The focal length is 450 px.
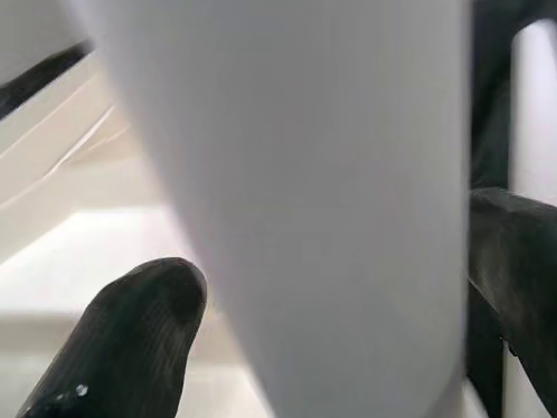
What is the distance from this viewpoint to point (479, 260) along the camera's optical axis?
0.078m

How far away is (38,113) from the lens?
396 millimetres

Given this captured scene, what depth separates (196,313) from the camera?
3.37 inches

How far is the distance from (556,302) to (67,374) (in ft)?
0.230

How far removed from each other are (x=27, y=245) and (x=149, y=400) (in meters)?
0.279

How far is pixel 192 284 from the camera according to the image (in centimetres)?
8.4

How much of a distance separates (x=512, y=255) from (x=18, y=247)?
0.313 meters

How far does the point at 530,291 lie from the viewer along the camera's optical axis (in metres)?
0.070

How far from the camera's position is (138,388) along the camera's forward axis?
6.8 cm

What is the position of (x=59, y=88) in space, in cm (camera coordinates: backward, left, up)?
(-43.3, 20.8, 11.5)

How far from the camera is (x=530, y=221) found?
7.4 cm

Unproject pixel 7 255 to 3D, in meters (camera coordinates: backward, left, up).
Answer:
(-0.300, 0.178, -0.031)

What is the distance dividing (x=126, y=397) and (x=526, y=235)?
0.067 meters

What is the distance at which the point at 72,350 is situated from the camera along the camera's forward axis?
0.219 feet

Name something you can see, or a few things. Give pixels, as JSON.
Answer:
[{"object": "leg", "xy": [309, 168]}]
